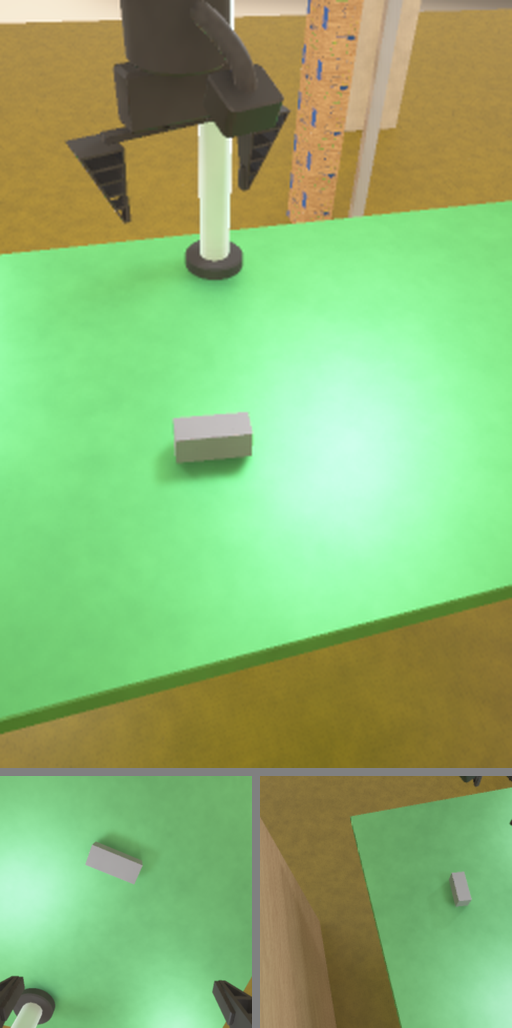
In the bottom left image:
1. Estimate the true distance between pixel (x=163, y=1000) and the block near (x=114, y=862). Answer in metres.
0.333
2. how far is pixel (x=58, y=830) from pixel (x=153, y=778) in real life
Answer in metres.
0.176
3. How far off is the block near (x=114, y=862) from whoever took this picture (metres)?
0.392
